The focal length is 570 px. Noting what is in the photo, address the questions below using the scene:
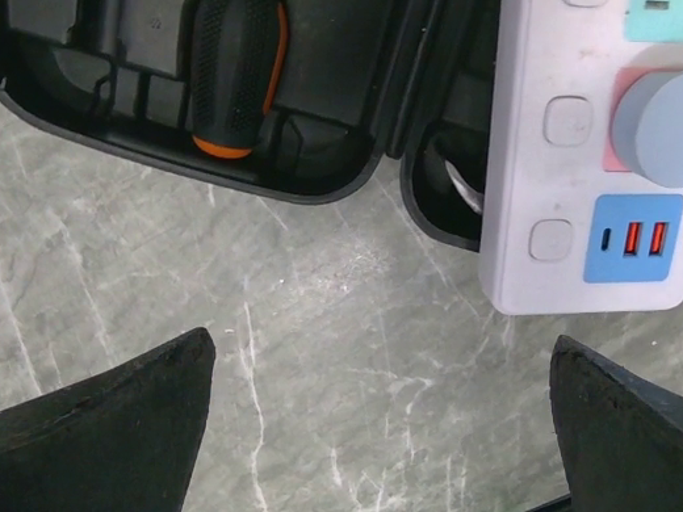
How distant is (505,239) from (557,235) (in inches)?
0.74

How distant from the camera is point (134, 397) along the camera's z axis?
108 mm

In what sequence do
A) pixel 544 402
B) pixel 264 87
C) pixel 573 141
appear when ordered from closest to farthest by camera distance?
pixel 573 141
pixel 264 87
pixel 544 402

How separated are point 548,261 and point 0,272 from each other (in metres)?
0.237

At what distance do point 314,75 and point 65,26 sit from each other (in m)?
0.086

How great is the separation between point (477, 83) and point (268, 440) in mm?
211

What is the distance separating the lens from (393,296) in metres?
0.276

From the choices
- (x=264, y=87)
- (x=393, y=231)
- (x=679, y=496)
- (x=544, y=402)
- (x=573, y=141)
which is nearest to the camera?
(x=679, y=496)

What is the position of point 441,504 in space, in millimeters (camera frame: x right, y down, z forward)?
(60, 149, 329)

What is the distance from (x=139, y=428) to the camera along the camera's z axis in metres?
0.109

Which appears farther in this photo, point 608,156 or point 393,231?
point 393,231

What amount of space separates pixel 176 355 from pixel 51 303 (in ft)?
0.583

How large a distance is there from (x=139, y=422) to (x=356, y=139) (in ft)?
0.501

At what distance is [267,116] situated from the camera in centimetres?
23.4

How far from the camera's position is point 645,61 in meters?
0.173

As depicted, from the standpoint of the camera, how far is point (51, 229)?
0.262 meters

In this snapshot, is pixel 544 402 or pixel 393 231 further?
pixel 544 402

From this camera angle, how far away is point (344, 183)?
0.224 m

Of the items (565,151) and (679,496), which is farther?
(565,151)

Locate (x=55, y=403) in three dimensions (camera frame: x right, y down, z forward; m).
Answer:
(-0.047, 0.025, 0.098)

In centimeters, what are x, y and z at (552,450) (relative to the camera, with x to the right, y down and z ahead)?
(12.3, 11.4, 31.5)

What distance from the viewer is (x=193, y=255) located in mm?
267

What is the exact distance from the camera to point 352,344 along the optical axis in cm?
28.6
